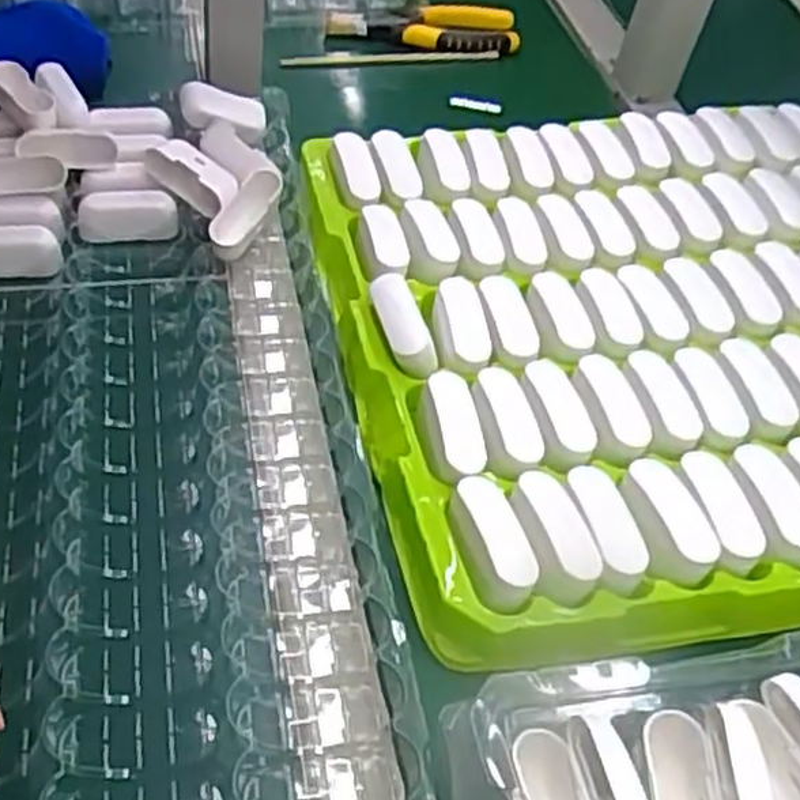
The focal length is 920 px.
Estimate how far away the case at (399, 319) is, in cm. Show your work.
Edges: (382, 274), (425, 378)
Physical size: about 6.5 cm
Apparent size = sqrt((425 - 382)^2 + (378 - 274)^2) = 113 px
Distance = focal length * physical size / apparent size = 920 * 6.5 / 113 = 52.9 cm
